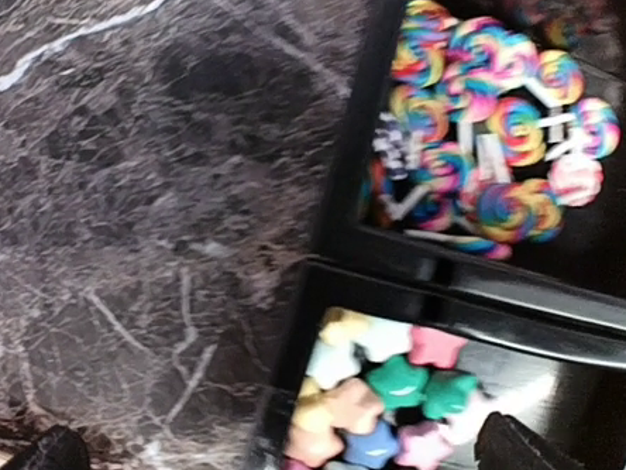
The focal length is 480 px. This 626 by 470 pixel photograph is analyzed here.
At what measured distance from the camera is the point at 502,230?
0.613 feet

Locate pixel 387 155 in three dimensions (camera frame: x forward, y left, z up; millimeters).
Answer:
(182, -28, 30)

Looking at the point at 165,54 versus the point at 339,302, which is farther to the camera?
the point at 165,54

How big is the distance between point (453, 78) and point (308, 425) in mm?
149

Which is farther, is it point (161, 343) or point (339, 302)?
point (161, 343)

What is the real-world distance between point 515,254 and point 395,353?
0.07 metres

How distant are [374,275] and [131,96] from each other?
0.442ft

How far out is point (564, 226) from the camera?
0.640 feet

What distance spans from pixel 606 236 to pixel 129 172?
215 mm

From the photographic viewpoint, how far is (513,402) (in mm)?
201

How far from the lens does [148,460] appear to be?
199 mm

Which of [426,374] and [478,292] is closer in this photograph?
[478,292]

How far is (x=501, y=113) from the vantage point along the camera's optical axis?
0.596 feet

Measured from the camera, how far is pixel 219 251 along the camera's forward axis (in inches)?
7.70

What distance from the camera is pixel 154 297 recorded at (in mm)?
196

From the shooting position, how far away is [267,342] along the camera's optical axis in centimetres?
19.8

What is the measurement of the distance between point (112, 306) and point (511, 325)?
0.517 ft

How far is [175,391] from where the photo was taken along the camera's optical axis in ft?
0.65

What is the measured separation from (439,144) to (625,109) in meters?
0.11

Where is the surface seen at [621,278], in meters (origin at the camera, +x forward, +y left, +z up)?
(0.196, -0.144, -0.023)

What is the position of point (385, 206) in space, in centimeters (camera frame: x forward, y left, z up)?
(18.4, -2.8, 1.1)
